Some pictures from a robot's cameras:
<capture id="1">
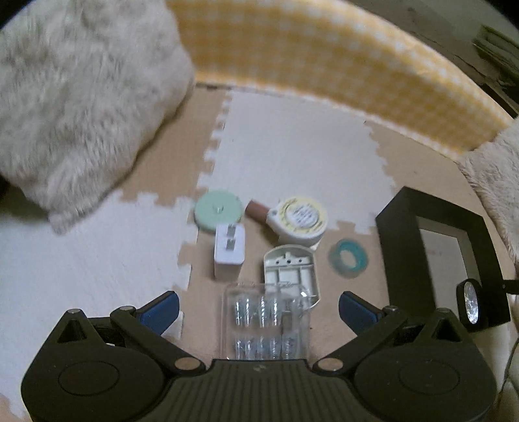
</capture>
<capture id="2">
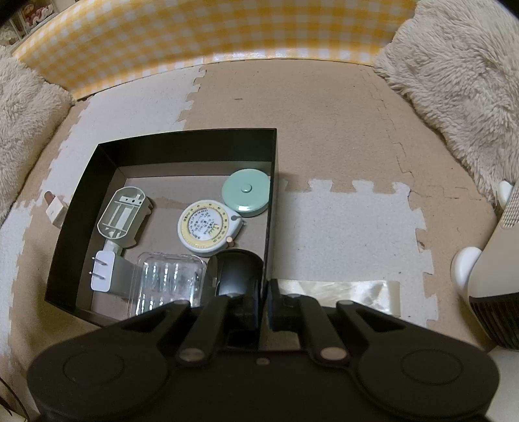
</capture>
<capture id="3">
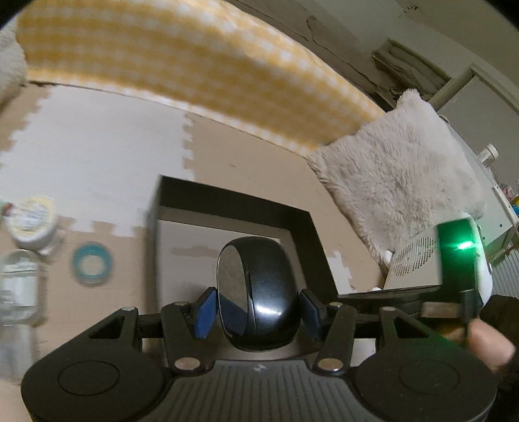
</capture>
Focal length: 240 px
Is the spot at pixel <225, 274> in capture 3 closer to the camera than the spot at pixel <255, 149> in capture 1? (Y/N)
Y.
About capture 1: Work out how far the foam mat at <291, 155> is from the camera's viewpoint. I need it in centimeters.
32.9 cm.
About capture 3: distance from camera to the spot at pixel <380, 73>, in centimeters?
157.1 cm.
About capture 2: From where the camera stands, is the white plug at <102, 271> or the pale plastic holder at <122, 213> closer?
The white plug.
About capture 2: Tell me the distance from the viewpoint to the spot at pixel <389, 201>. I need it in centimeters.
23.1 cm.
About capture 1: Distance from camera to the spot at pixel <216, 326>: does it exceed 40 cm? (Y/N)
N.
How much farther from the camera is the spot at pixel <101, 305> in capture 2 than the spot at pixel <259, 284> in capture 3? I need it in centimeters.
6.6 cm.
